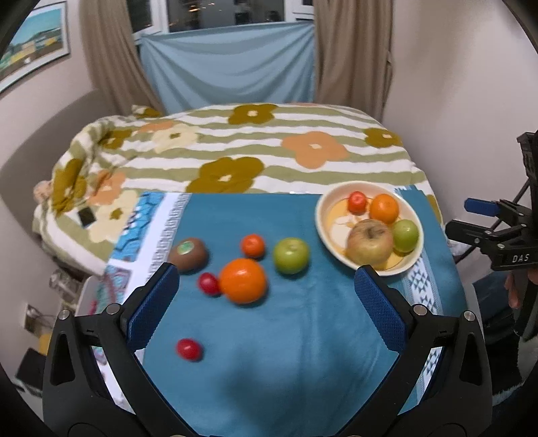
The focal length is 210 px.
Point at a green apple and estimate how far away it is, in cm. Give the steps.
Position in the image: (291, 255)
Edges: (291, 237), (291, 275)
Size in the image = 275 - 237 = 38 px
Physical size ~ 5.3 cm
Distance from the camera = focal length * physical size / size in the image = 210 * 5.3 / 38 = 29.3 cm
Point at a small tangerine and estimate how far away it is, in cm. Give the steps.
Position in the image: (253, 245)
Edges: (240, 247), (265, 247)
Size in the image = 265 - 240 = 25 px
Physical size ~ 3.7 cm
Distance from the camera = focal length * physical size / size in the image = 210 * 3.7 / 25 = 31.1 cm
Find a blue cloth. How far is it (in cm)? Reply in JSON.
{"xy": [286, 336], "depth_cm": 22.9}
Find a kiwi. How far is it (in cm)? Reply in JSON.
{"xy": [187, 253], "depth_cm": 28.1}
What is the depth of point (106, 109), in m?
1.126
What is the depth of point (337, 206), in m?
0.370
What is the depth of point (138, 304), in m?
0.065
